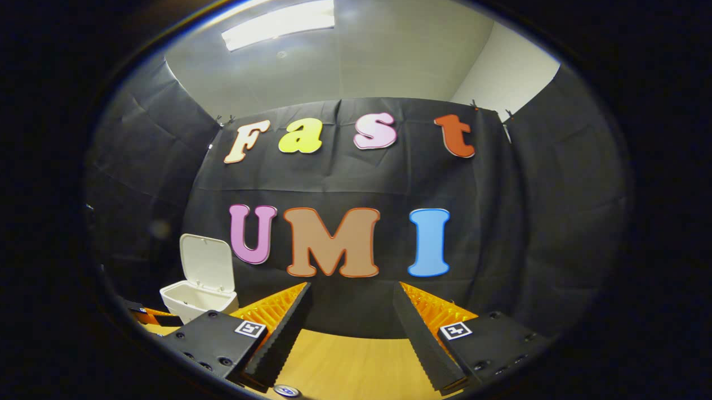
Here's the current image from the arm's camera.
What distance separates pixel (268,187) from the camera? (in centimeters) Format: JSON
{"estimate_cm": 74.1}
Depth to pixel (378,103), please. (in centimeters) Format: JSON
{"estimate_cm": 84.3}
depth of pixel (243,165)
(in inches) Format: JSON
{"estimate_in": 30.9}
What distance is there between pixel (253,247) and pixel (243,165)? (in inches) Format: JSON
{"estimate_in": 18.1}
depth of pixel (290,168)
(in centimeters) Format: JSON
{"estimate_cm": 76.6}
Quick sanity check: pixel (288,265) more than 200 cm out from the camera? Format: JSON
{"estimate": false}
